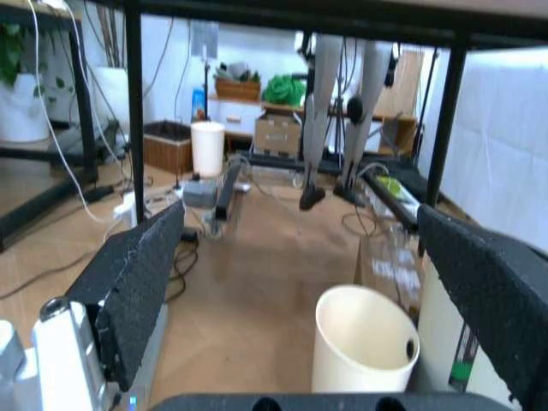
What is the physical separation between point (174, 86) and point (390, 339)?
2.537 m

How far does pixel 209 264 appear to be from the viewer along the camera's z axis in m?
1.219

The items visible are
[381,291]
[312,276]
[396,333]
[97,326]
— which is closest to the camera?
[97,326]

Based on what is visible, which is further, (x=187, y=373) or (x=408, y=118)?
(x=408, y=118)

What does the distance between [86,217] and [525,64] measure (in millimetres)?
2295

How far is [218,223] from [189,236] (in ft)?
0.483

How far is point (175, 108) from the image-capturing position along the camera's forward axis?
2.671 meters

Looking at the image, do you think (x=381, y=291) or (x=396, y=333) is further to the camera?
(x=381, y=291)

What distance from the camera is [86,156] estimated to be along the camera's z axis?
1.707 metres

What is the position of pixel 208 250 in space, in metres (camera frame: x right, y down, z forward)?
(-0.300, 0.152, 1.300)

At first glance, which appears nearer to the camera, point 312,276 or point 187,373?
point 187,373

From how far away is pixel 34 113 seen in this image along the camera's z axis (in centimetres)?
227.5

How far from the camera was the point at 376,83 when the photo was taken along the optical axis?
1.209 m

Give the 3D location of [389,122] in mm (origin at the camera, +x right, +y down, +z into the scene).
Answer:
(1048, -569, 2488)

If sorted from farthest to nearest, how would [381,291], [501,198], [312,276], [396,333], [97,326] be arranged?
[501,198]
[312,276]
[381,291]
[396,333]
[97,326]

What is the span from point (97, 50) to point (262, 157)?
71.11 inches

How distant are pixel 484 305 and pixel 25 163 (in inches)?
101.13

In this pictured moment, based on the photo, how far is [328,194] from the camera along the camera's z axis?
2.018 m

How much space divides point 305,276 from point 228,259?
352 mm

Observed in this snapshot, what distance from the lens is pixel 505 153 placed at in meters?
1.482

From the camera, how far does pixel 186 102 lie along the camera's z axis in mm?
2653

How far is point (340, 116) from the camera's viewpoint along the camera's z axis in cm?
233.4

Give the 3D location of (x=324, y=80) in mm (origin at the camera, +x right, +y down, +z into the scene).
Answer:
(202, -374, 1088)
